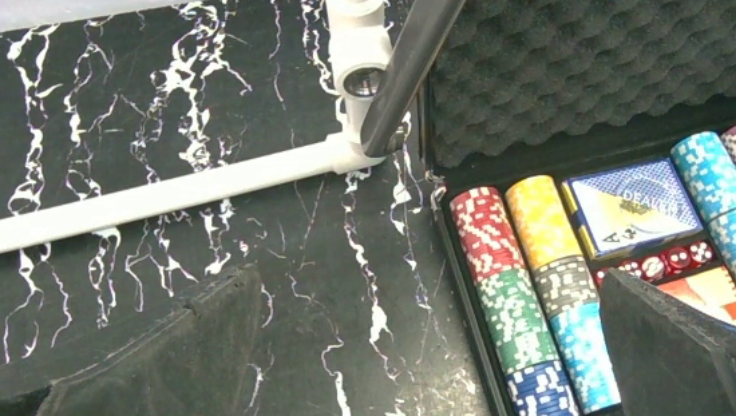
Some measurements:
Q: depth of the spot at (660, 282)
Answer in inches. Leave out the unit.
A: 15.8
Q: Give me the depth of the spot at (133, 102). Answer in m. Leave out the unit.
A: 0.548
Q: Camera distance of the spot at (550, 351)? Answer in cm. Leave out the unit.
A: 37.3
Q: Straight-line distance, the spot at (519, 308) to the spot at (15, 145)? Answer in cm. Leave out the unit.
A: 45.2
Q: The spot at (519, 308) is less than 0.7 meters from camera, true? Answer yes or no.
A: yes
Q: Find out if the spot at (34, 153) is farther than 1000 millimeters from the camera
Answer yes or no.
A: no
